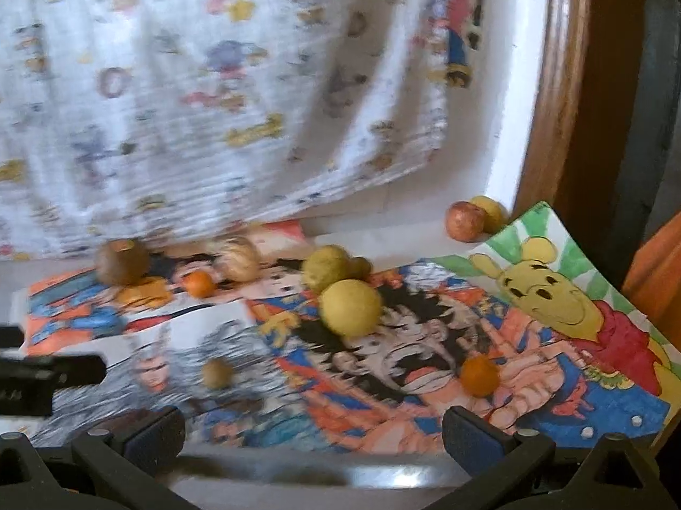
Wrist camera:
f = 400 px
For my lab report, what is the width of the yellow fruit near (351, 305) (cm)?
6.2 cm
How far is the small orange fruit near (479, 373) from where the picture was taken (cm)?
33.2 cm
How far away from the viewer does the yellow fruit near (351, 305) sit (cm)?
37.7 cm
